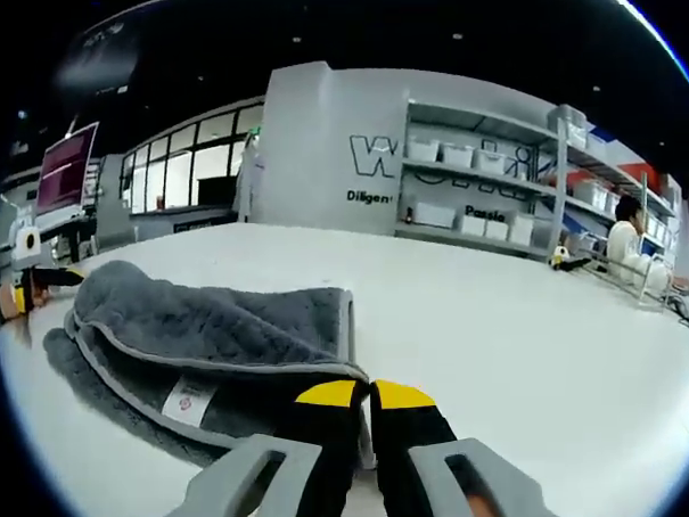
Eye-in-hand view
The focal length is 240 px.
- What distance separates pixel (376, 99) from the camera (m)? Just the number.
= 2.33
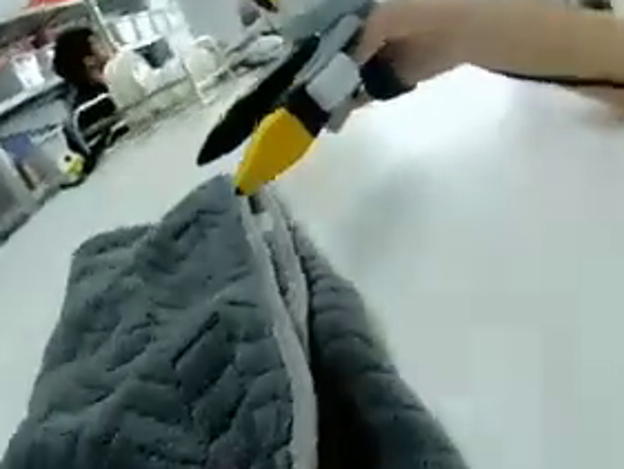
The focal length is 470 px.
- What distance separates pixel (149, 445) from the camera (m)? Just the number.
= 0.14
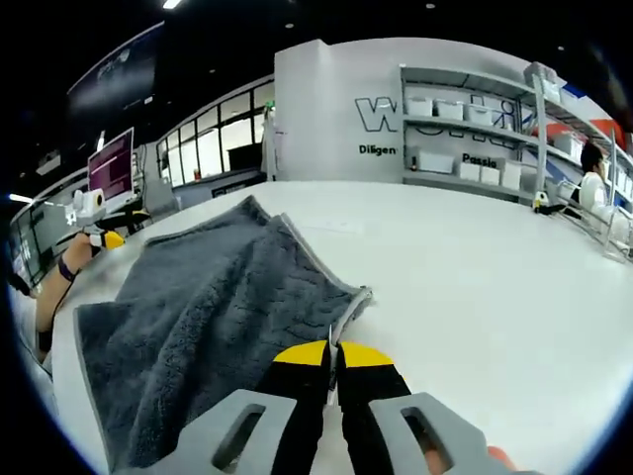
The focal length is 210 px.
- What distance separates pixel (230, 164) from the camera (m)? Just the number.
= 3.76
